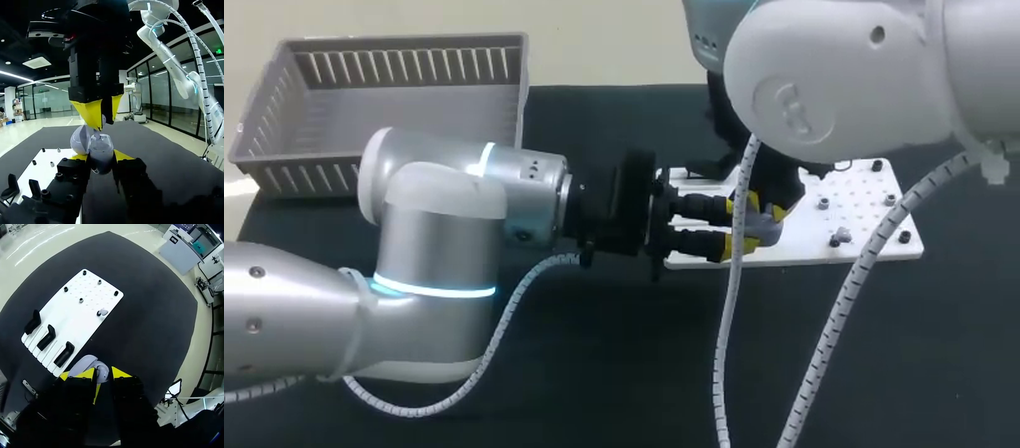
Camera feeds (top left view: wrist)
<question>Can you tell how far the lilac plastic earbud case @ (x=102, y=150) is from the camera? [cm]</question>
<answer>10.4</answer>
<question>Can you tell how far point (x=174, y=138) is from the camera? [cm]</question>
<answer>172.9</answer>
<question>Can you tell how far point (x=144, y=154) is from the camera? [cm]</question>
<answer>26.6</answer>
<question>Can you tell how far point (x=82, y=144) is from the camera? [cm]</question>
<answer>10.0</answer>
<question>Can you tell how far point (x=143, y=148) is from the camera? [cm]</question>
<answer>30.4</answer>
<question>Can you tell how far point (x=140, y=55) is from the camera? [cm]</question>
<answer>315.4</answer>
